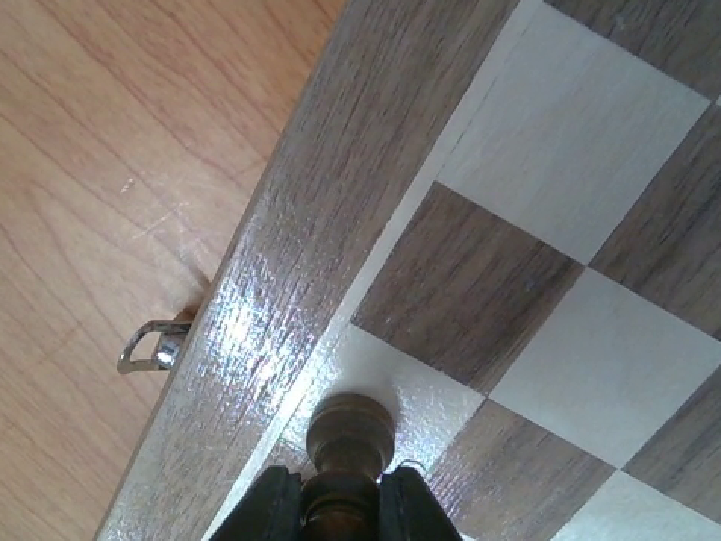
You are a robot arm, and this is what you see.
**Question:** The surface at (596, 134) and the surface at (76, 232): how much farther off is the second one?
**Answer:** Around 4 centimetres

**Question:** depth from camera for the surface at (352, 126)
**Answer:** Around 10 centimetres

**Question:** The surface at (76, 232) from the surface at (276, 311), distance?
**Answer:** Around 6 centimetres

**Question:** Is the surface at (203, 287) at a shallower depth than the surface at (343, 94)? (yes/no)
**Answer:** No

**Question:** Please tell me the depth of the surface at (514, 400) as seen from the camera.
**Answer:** Around 11 centimetres

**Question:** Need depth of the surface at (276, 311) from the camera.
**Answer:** Around 11 centimetres

